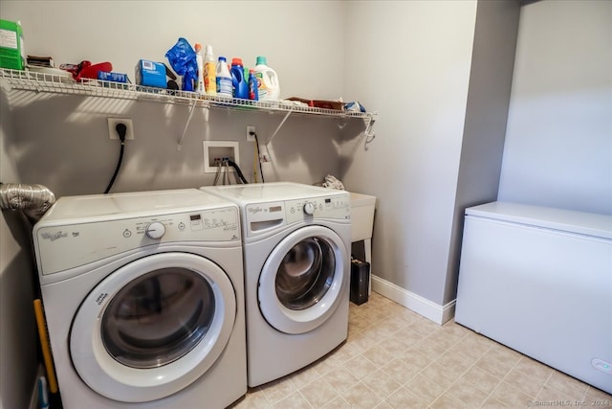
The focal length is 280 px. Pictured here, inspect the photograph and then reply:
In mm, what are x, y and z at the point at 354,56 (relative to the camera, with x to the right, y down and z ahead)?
(373, -1138, 2188)

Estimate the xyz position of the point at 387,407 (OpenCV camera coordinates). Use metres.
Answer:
(0.35, 0.88, 1.22)

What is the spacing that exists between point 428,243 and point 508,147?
2.75 ft

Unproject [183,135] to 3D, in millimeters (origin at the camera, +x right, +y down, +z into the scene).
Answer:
(-716, -401, 1649)

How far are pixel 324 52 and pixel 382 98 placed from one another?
61cm

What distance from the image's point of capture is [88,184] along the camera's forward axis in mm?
1441

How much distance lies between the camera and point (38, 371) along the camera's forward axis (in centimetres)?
123

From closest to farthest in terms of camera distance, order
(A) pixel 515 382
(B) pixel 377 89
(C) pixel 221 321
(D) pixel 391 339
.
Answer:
(C) pixel 221 321
(A) pixel 515 382
(D) pixel 391 339
(B) pixel 377 89

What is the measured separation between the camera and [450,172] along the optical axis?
1.64 metres

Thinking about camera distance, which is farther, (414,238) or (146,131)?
(414,238)

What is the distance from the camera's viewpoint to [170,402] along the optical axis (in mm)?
1039

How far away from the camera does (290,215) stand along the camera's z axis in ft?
3.99

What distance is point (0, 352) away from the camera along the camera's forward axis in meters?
0.85

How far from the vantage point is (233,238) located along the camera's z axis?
42.8 inches

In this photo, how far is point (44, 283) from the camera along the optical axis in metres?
0.79

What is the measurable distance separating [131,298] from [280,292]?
2.07 ft

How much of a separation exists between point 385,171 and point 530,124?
91cm

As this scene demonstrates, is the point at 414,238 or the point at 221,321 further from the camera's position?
the point at 414,238

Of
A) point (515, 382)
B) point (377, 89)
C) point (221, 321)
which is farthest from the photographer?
point (377, 89)

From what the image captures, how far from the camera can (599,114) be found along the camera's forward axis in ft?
5.03

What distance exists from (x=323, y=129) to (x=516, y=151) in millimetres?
1319

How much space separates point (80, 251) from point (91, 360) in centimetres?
35
